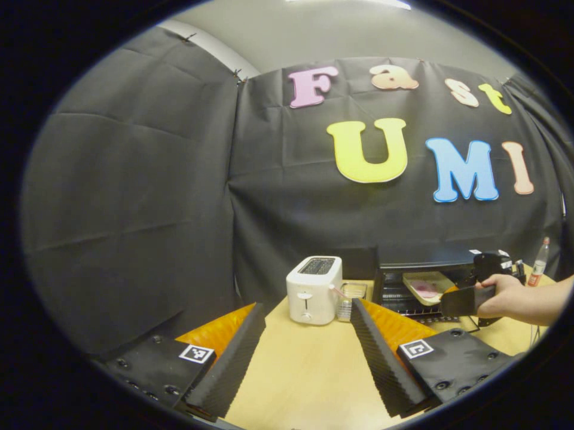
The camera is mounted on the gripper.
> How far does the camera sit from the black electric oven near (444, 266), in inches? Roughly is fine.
13
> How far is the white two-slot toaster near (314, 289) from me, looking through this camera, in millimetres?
454
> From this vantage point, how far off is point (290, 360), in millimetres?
330
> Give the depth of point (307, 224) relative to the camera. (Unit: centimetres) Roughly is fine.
83
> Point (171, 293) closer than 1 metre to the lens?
yep
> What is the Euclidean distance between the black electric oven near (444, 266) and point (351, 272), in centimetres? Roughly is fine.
46
